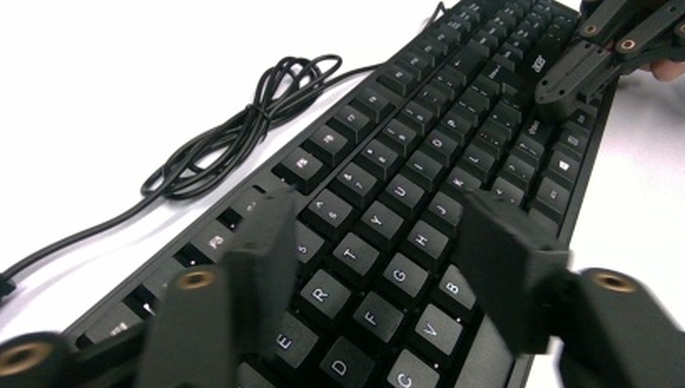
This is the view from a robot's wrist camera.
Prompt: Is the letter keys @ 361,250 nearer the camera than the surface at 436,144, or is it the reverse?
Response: letter keys @ 361,250

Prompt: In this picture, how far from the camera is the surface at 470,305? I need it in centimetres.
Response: 13.2

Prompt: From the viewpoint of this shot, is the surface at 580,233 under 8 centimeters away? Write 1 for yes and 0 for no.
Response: 0

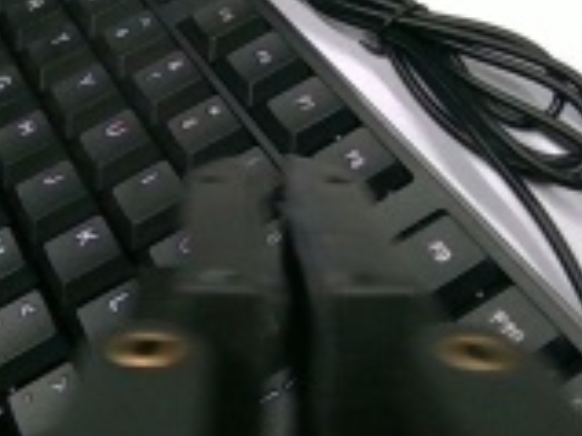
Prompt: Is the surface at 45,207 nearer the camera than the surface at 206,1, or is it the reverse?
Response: surface at 45,207

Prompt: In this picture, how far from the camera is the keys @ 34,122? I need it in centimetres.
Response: 19.0

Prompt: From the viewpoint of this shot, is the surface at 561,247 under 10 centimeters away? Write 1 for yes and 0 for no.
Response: 0

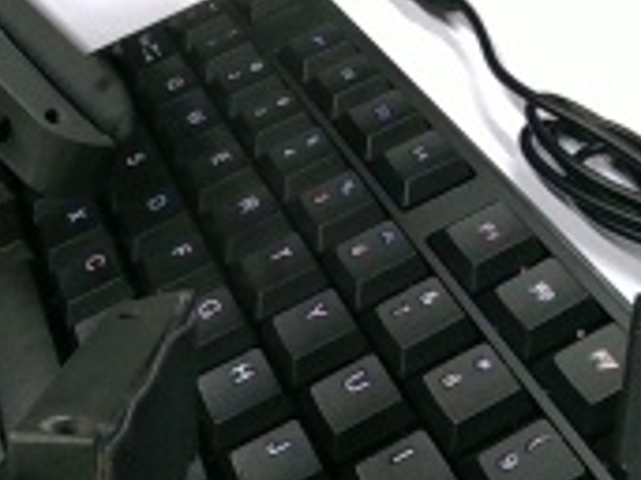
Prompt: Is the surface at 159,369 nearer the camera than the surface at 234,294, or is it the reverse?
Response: surface at 159,369

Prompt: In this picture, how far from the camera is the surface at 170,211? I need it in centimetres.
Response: 19.7

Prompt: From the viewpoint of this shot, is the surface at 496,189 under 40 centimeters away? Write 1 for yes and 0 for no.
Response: 1

